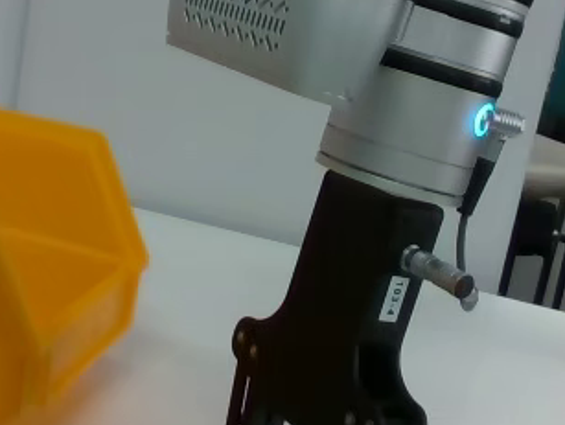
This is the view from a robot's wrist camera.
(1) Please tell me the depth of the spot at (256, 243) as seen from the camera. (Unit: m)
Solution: From the lens, the spot at (256, 243) is about 0.844 m away.
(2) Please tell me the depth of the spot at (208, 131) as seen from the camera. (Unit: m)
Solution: From the lens, the spot at (208, 131) is about 0.876 m away.
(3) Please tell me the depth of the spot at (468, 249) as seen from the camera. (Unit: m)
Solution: From the lens, the spot at (468, 249) is about 0.866 m away.
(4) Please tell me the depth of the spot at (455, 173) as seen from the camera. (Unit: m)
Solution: From the lens, the spot at (455, 173) is about 0.391 m away.
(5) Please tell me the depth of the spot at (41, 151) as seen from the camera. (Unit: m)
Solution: From the lens, the spot at (41, 151) is about 0.560 m away.
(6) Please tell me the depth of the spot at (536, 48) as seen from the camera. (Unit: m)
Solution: From the lens, the spot at (536, 48) is about 0.823 m away.
